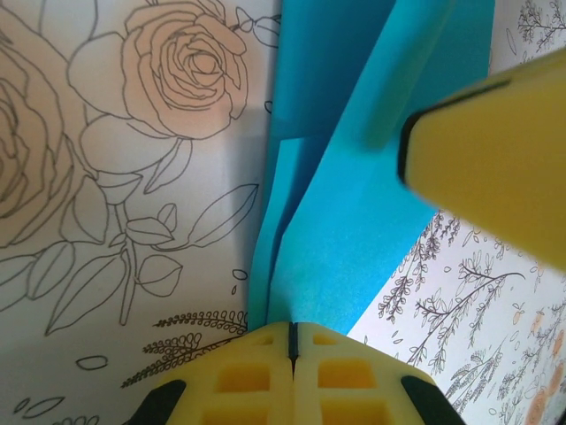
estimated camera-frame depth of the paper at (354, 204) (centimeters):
9.8
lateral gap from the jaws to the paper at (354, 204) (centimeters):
right 1.7
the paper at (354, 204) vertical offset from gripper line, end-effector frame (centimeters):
up 3.2
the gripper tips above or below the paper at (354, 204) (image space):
below
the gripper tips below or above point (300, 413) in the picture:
above
